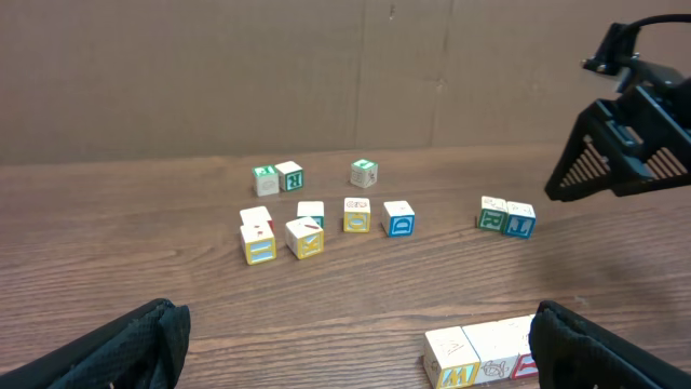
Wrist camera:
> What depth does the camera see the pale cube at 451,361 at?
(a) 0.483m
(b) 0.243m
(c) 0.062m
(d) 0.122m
(b) 0.243m
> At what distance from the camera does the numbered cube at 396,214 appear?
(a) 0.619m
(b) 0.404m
(b) 0.404m
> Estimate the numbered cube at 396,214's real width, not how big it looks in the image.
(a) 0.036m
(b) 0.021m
(a) 0.036m
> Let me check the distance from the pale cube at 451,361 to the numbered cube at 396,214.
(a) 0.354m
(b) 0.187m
(b) 0.187m
